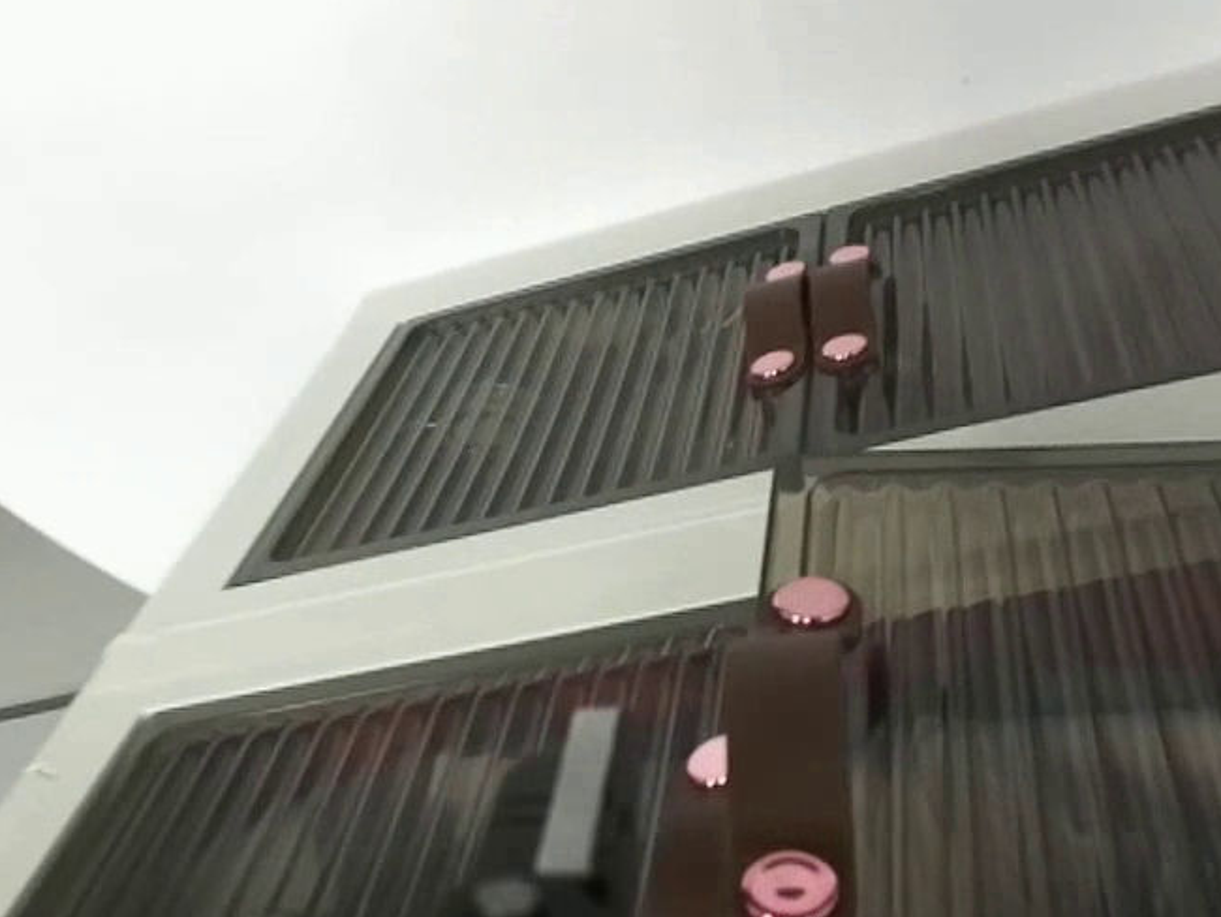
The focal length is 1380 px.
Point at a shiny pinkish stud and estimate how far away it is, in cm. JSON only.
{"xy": [786, 882], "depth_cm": 27.7}
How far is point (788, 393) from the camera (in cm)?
44.8
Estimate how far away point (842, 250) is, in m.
0.51
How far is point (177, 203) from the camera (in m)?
0.64
